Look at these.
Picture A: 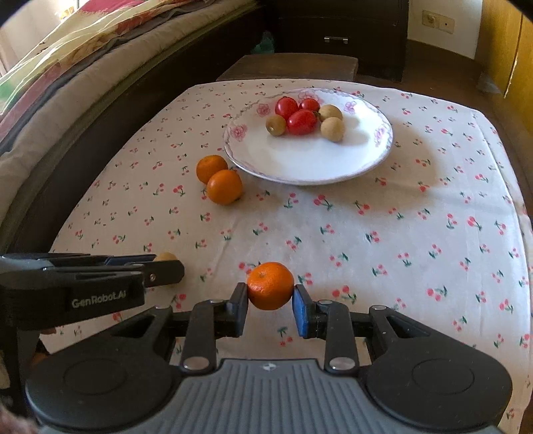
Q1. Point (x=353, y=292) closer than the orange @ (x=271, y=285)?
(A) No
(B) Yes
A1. A

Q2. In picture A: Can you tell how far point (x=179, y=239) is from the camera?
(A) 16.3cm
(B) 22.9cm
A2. B

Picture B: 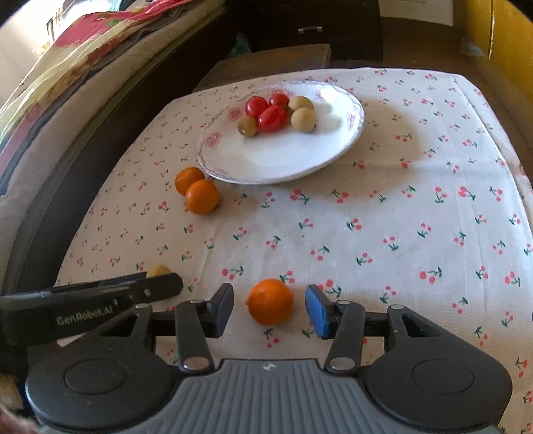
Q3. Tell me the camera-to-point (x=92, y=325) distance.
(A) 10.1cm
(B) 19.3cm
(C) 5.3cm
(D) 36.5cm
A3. A

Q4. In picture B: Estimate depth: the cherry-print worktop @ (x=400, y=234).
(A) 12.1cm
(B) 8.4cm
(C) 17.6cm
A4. C

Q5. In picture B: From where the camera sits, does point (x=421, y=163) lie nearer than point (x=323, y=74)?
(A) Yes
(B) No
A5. A

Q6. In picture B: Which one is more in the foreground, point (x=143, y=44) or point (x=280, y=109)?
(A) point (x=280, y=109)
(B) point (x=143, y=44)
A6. A

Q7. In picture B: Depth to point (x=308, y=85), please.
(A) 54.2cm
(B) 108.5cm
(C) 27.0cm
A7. C

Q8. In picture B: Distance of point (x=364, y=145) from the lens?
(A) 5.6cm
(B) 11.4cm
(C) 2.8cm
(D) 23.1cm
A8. D

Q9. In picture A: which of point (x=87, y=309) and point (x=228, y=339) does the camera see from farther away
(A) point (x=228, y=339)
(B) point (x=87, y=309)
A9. A

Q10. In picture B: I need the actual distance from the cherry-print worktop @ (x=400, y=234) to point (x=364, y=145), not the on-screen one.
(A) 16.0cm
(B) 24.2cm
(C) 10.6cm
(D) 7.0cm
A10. C

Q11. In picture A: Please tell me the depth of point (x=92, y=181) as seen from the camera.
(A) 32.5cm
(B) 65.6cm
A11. A

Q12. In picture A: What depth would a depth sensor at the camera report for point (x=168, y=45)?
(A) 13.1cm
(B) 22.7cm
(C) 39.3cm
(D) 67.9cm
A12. C

